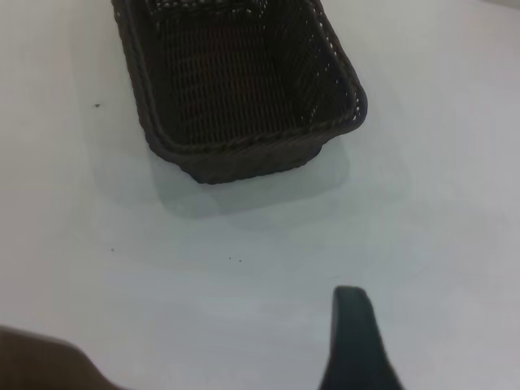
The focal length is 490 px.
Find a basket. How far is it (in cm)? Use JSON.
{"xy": [244, 84], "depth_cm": 57.3}
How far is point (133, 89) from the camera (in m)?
0.43
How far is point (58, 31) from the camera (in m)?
0.59
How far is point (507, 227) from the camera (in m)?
0.51
